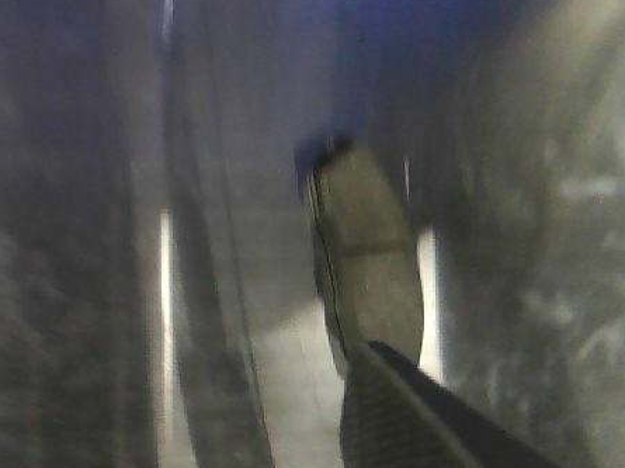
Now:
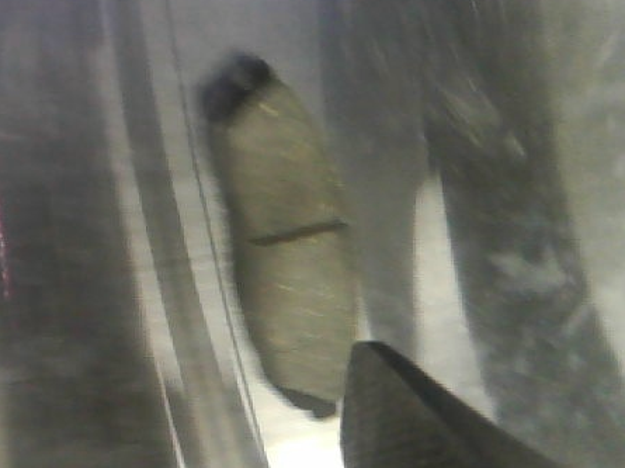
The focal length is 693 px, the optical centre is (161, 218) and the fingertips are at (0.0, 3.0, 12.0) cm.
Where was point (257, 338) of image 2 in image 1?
[347, 319]
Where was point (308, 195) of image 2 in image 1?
[384, 223]
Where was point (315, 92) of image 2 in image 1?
[383, 159]
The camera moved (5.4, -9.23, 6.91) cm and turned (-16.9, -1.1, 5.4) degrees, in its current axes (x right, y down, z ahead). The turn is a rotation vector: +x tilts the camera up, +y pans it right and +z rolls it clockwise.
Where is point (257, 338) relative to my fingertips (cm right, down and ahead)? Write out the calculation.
Same point in image 1: (347, 319)
Lens distortion: small
With the camera's turn undone = (347, 319) rotated by (16.9, 1.1, -5.4) degrees = (361, 94)
Shift in y = 94 - 338 = -244 px
Pixels from centre = 94 - 218 = -124 px
Depth = (focal length * move down - pixels from centre * move ahead) / shift = (693 * (-9.23) - (-124) * 6.91) / (-244) = (-6396.39 - (-856.84)) / (-244) = -5539.55 / (-244) = 22.7 cm
Right of the camera = (x - centre x) * depth / focal length = (257 - 161) * 22.7 / 693 = 3.1 cm
Down from the camera = (y - centre y) * depth / focal length = (338 - 218) * 22.7 / 693 = 3.9 cm
Offset = (right, down, depth) - fingertips = (3.1, 3.9, 22.7) - (0.0, 3.0, 12.0) = (3.1, 0.9, 10.7) cm
Between the fingers? no
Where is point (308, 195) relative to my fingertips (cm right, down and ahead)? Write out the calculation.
Same point in image 1: (384, 223)
Lens distortion: small
With the camera's turn undone = (384, 223) rotated by (16.9, 1.1, -5.4) degrees = (399, -11)
Shift in y = -11 - 195 = -206 px
Pixels from centre = -11 - 218 = -229 px
Depth = (focal length * move down - pixels from centre * move ahead) / shift = (693 * (-9.23) - (-229) * 6.91) / (-206) = (-6396.39 - (-1582.39)) / (-206) = -4814 / (-206) = 23.4 cm
Right of the camera = (x - centre x) * depth / focal length = (308 - 161) * 23.4 / 693 = 5.0 cm
Down from the camera = (y - centre y) * depth / focal length = (195 - 218) * 23.4 / 693 = -0.8 cm
Offset = (right, down, depth) - fingertips = (5.0, -0.8, 23.4) - (0.0, 3.0, 12.0) = (5.0, -3.8, 11.4) cm
Between the fingers? no
